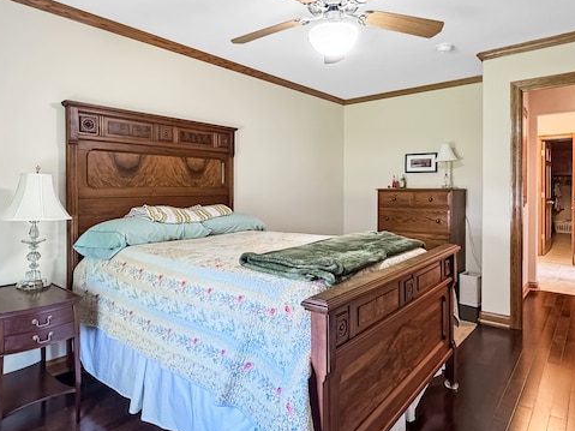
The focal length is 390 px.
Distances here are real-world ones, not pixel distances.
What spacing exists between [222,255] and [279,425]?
0.97m

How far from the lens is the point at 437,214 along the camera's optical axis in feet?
14.0

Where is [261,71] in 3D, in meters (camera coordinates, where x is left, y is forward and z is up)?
(0.28, 4.16, 1.53)

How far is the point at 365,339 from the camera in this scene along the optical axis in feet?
5.28

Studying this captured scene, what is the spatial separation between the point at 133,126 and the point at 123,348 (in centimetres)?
166

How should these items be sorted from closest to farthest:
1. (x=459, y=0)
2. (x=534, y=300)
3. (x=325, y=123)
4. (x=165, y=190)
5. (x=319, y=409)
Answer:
(x=319, y=409), (x=459, y=0), (x=165, y=190), (x=534, y=300), (x=325, y=123)

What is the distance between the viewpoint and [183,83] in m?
3.52

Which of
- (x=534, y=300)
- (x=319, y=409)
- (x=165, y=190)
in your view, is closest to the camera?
(x=319, y=409)

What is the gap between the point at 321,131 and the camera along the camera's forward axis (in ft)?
17.0

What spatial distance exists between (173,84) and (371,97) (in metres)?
2.84

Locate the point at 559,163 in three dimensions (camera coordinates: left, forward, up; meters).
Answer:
(-6.64, 9.48, 1.26)

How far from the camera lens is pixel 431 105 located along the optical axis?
15.8ft

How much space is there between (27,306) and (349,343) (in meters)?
1.68

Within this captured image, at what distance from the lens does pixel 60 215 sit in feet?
7.49

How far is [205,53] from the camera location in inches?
142

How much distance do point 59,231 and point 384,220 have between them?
3.40 metres

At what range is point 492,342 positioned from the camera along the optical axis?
10.7 feet

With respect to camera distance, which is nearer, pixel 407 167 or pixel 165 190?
pixel 165 190

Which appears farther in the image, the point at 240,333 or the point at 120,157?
the point at 120,157

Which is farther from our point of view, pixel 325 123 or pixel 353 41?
pixel 325 123

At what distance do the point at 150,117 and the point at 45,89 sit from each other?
73cm

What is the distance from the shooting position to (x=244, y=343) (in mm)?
1633

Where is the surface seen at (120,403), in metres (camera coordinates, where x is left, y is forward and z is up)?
(1.01, 2.38, -1.14)
